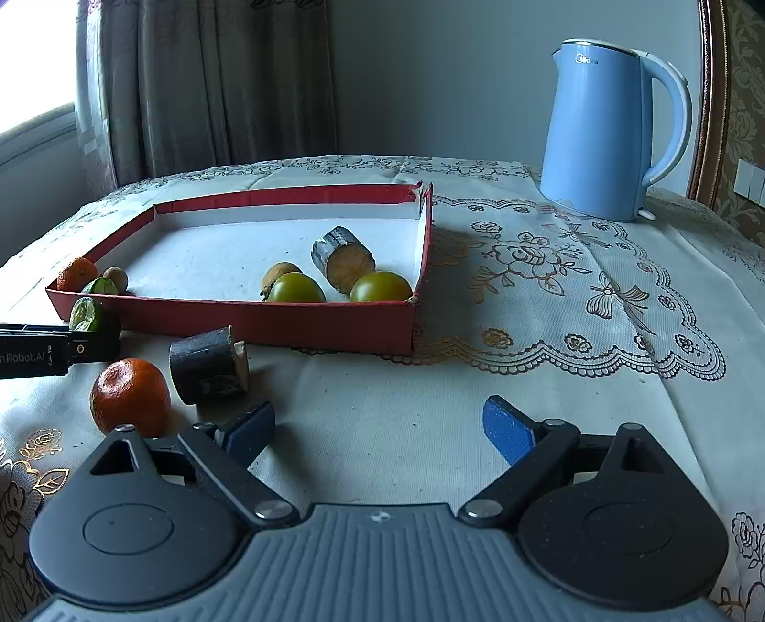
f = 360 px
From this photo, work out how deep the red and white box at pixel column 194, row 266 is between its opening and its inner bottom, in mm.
approximately 33 millimetres
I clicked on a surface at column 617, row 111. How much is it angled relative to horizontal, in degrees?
approximately 86°
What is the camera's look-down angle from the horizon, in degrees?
approximately 36°
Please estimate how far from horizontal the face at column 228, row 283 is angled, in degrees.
approximately 1°
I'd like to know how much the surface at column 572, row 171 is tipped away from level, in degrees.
approximately 85°
